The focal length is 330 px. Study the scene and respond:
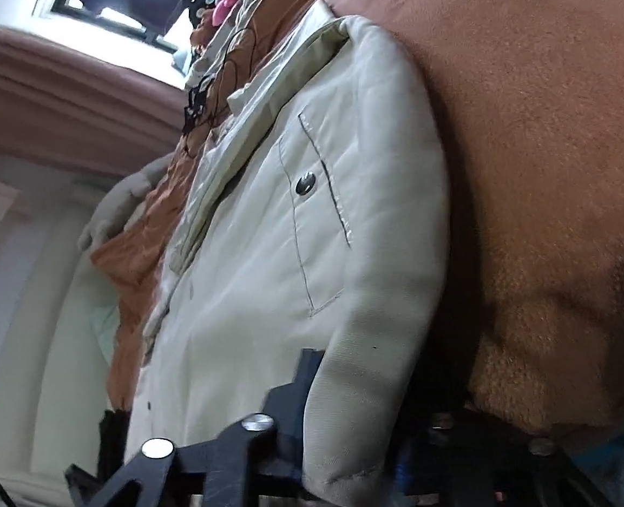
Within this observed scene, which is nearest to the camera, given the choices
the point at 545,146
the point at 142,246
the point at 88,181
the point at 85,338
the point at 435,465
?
the point at 435,465

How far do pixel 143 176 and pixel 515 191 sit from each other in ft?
5.211

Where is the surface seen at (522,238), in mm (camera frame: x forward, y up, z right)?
(80, 5, 59)

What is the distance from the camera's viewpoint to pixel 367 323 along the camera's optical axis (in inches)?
2.84

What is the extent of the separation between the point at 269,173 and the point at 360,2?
8.46 inches

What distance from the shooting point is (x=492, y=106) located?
102 millimetres

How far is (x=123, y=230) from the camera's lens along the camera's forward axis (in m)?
1.268

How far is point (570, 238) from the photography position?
0.218ft

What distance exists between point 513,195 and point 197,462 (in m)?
0.113

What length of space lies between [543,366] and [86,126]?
84.14 inches

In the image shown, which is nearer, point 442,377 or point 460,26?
point 442,377

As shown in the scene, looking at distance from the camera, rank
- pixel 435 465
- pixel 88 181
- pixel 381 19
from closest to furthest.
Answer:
1. pixel 435 465
2. pixel 381 19
3. pixel 88 181

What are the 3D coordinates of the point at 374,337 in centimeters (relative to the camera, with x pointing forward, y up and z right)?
(7.1, -1.8, 1.4)

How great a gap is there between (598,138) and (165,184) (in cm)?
116.0

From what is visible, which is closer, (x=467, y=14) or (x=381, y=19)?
(x=467, y=14)

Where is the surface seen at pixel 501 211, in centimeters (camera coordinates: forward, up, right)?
(8.9, 1.3, 5.7)

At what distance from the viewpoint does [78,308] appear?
4.339ft

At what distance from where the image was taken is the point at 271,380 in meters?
0.125

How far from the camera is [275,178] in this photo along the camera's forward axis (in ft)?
0.740

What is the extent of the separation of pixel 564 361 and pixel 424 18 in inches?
7.64

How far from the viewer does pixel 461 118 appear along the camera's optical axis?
11.5 cm

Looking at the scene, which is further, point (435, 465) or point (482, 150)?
point (482, 150)

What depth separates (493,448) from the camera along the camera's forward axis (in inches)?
2.25
